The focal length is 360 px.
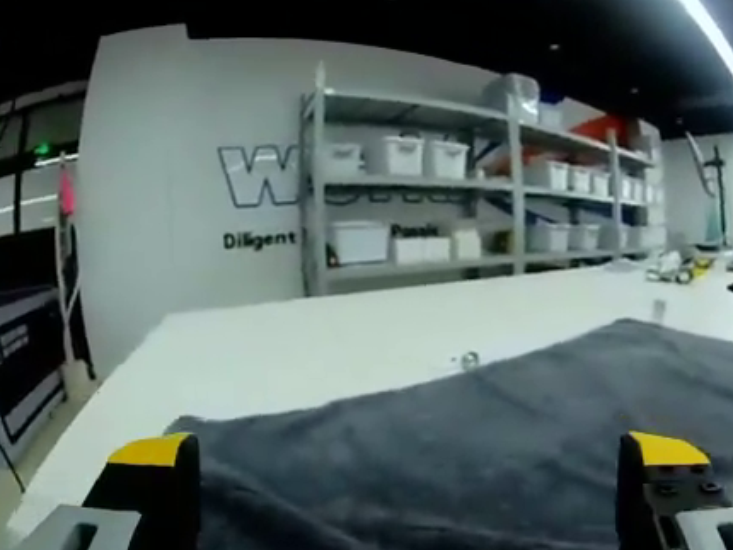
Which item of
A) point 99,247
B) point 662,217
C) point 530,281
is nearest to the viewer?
point 530,281

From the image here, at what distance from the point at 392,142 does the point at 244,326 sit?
68.50 inches

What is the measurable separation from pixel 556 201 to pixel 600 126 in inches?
62.27

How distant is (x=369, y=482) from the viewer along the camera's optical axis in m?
0.219

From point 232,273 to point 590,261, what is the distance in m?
3.691

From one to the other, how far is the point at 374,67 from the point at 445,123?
2.654 ft

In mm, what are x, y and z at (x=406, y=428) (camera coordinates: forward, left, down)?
(293, -33, 133)

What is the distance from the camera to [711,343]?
0.352m

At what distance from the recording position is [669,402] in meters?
0.243

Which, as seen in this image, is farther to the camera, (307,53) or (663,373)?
(307,53)

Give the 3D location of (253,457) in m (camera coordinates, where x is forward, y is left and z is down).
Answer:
(0.249, 0.092, 0.142)

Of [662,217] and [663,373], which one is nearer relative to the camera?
[663,373]

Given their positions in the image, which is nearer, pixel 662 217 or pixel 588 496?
pixel 588 496

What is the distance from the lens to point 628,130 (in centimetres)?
379.3

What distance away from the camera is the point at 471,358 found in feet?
1.501

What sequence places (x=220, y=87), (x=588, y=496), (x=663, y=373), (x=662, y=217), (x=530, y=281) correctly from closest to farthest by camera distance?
1. (x=588, y=496)
2. (x=663, y=373)
3. (x=530, y=281)
4. (x=220, y=87)
5. (x=662, y=217)

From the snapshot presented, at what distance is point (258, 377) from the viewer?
0.440 m

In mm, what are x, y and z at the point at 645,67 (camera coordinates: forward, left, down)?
(2467, -2845, -2242)

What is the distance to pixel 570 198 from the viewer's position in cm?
327.8

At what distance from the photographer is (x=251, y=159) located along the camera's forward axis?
2469 mm

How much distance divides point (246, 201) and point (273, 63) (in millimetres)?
1133

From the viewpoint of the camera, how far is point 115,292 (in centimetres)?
209.7

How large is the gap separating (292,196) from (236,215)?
0.440m
